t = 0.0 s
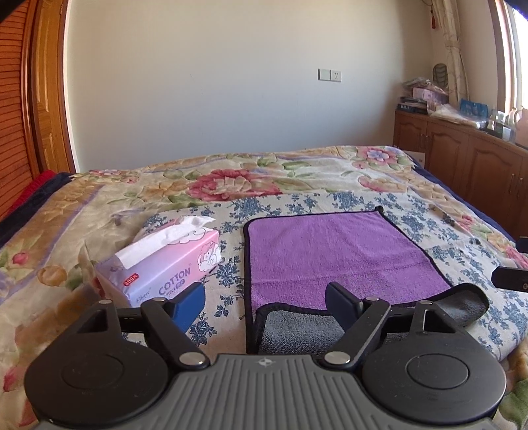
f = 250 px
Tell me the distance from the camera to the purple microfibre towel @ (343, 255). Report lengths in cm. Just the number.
35.3

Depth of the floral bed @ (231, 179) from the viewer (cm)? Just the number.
73.6

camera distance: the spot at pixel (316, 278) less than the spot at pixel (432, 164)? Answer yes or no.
Yes

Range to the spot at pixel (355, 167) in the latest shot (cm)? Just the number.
83.5

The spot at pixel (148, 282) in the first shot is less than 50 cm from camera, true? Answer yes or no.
Yes

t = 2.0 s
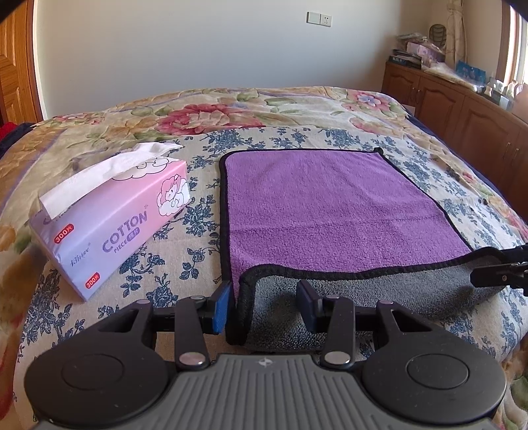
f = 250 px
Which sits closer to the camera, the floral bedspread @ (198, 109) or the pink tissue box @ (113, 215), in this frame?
pink tissue box

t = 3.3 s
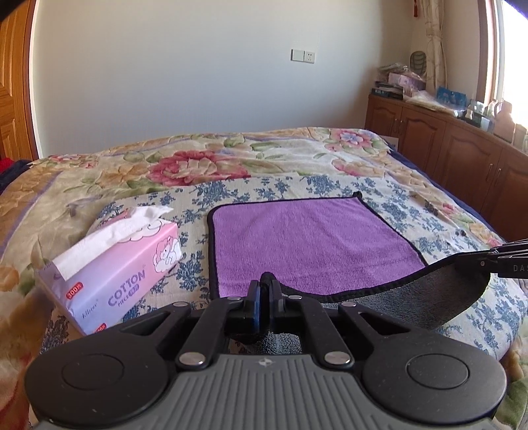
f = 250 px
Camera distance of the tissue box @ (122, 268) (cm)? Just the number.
19.5

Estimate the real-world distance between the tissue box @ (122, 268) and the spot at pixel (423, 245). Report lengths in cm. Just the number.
40.2

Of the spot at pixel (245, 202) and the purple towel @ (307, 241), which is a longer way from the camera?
spot at pixel (245, 202)

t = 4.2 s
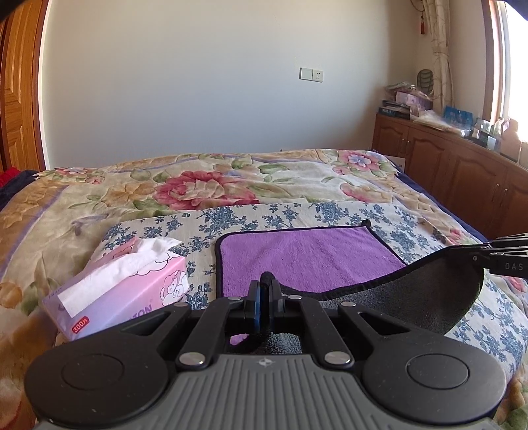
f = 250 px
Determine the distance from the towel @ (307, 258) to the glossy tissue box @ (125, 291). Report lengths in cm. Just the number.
24.8

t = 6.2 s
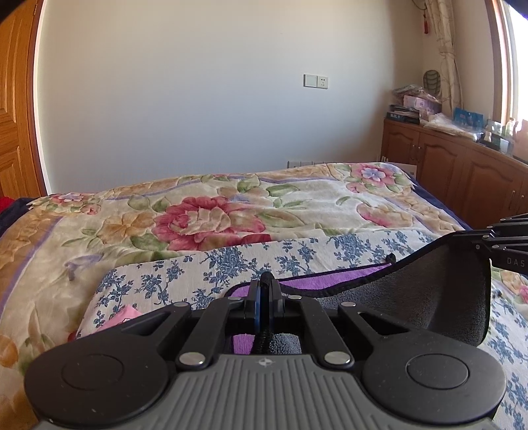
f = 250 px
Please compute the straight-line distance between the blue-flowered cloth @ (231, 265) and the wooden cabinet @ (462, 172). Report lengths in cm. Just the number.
130.0

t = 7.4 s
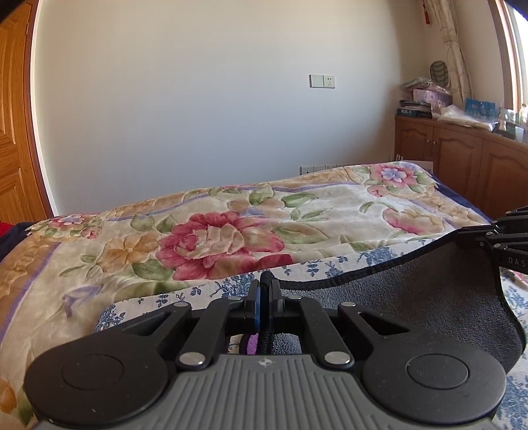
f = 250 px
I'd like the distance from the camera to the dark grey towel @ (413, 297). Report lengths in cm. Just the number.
18.8

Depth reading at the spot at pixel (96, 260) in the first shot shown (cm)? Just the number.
38.3

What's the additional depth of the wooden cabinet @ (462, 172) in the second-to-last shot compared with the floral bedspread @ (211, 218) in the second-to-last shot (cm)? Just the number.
40.3

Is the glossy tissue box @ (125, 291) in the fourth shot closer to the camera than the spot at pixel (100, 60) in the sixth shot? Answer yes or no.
Yes

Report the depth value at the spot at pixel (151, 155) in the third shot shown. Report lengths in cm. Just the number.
67.4

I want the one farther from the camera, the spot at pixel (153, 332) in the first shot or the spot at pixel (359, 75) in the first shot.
spot at pixel (359, 75) in the first shot

